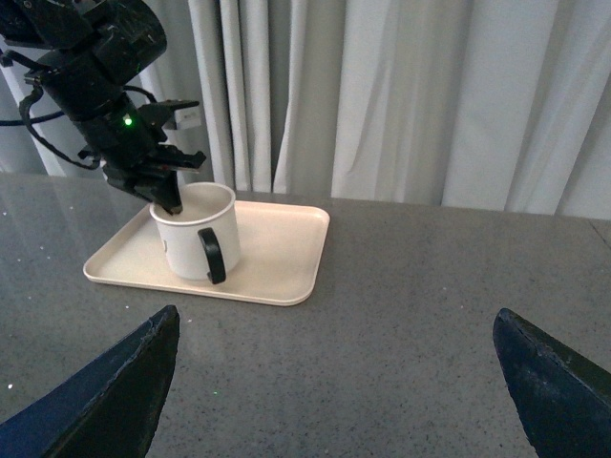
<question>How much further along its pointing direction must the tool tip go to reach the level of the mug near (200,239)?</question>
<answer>11.1 in</answer>
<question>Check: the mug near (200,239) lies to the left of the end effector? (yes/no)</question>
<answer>yes</answer>
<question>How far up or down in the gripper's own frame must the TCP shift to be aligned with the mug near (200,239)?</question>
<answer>down by 5.7 in</answer>
